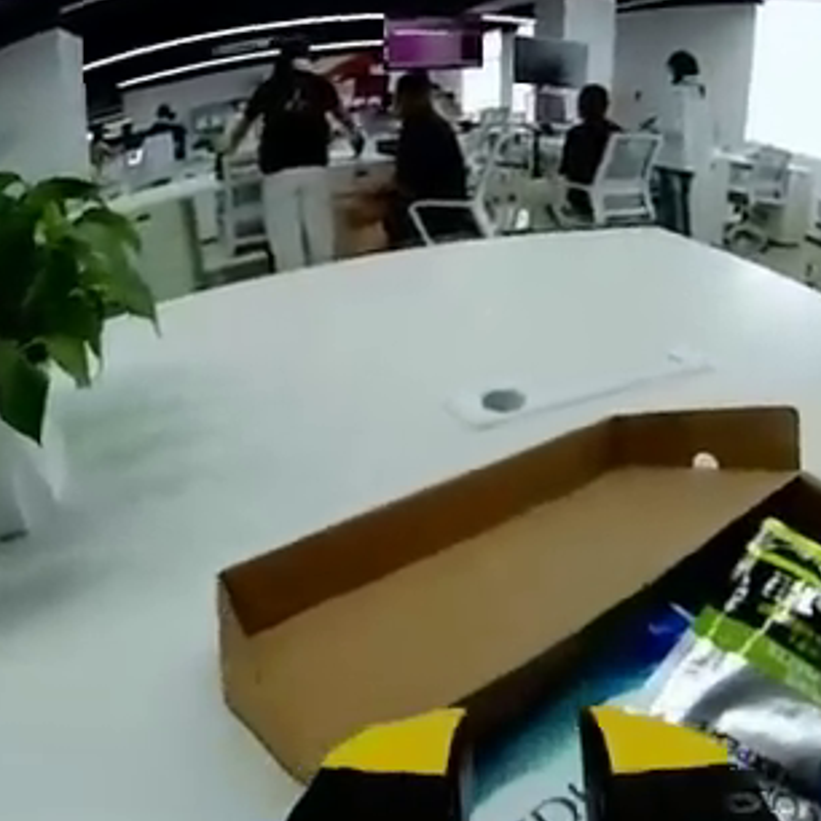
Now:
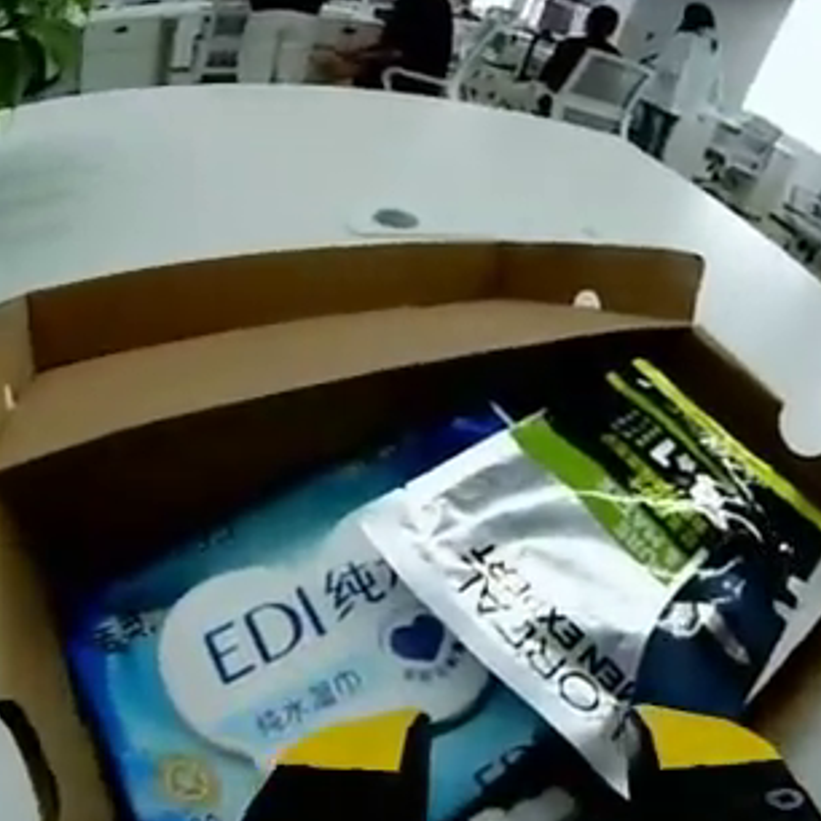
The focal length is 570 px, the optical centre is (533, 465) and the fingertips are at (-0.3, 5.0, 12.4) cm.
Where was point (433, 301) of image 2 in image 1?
[570, 489]
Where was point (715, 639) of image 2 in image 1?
out of view
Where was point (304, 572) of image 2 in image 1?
[571, 771]
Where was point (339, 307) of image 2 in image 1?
[495, 518]
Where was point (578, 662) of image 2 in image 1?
[781, 786]
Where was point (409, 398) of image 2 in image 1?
[613, 623]
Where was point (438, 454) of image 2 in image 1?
[650, 661]
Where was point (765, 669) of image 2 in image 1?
out of view
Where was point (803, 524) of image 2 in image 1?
out of view
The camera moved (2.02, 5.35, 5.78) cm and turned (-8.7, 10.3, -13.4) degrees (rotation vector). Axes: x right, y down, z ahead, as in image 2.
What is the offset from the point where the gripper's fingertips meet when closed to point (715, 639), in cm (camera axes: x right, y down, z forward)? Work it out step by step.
Same point in image 1: out of view, so can't triangulate
Depth by eye ≈ 16.4 cm
Right of the camera ≈ 5.6 cm
Down from the camera ≈ 5.4 cm
Offset = (right, down, depth) - fingertips = (5.6, 5.4, 16.4) - (-0.3, 5.0, 12.4) = (5.9, 0.4, 4.0) cm
Between the fingers? no
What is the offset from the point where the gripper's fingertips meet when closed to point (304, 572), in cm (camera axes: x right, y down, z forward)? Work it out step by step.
Same point in image 1: (571, 771)
Lens distortion: too large to triangulate
Depth by eye ≈ 15.8 cm
Right of the camera ≈ -6.8 cm
Down from the camera ≈ 3.2 cm
Offset = (right, down, depth) - fingertips = (-6.8, 3.2, 15.8) - (-0.3, 5.0, 12.4) = (-6.5, -1.8, 3.4) cm
Between the fingers? no
